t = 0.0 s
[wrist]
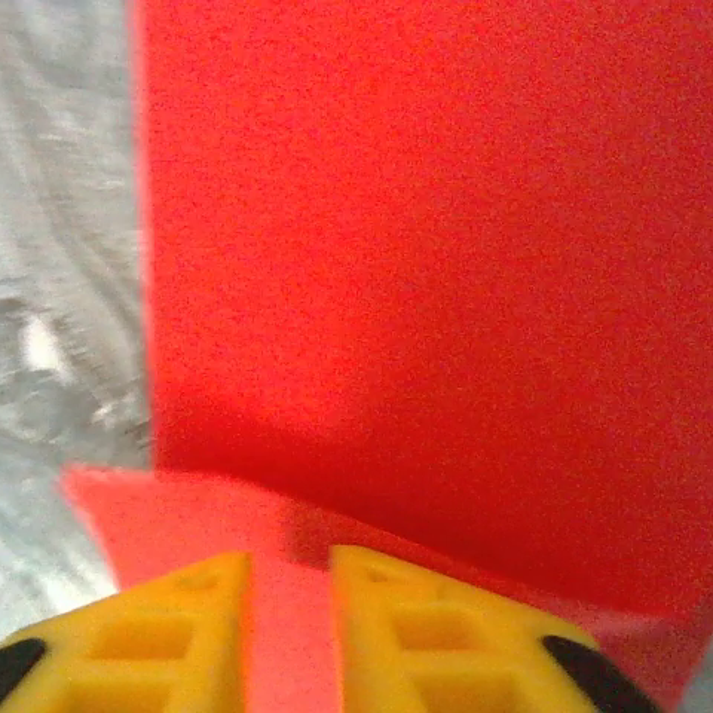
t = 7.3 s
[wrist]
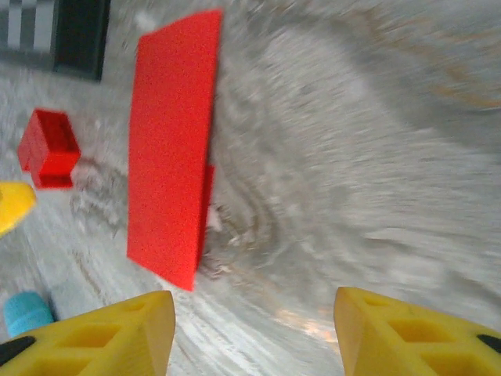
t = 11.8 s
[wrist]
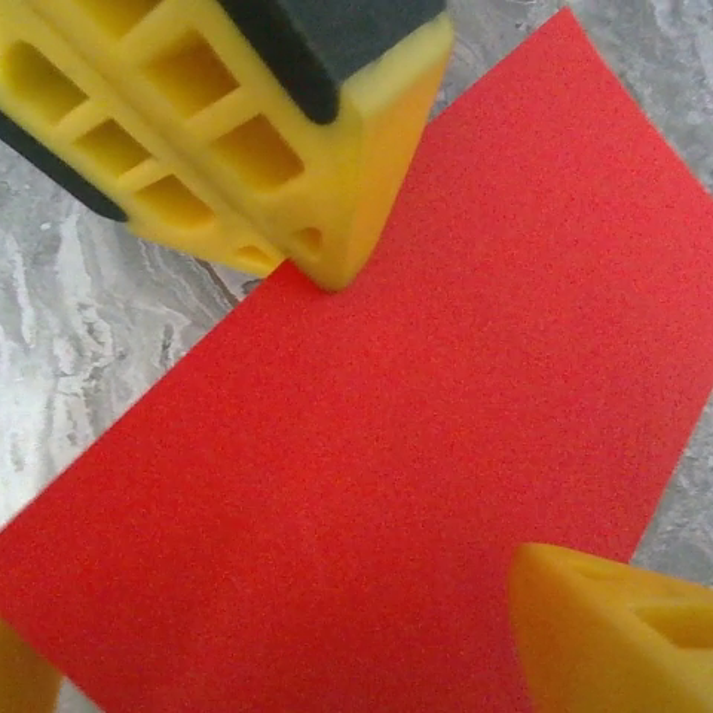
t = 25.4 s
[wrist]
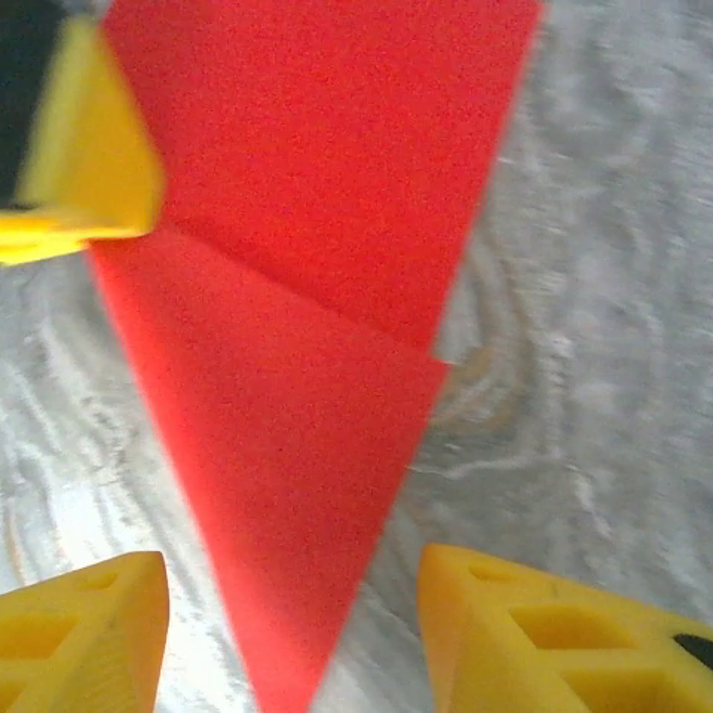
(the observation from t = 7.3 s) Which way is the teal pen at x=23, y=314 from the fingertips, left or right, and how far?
Left by 10.8 inches
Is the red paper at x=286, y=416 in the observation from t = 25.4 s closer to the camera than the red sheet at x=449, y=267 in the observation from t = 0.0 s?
No
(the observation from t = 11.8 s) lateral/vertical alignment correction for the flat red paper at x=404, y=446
Right by 0.7 inches / up by 0.7 inches
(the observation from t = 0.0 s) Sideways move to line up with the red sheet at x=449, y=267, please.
Right by 0.8 inches
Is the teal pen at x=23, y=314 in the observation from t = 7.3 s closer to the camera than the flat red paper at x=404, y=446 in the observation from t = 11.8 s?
No
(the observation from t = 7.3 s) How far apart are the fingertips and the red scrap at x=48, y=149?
12.3 inches
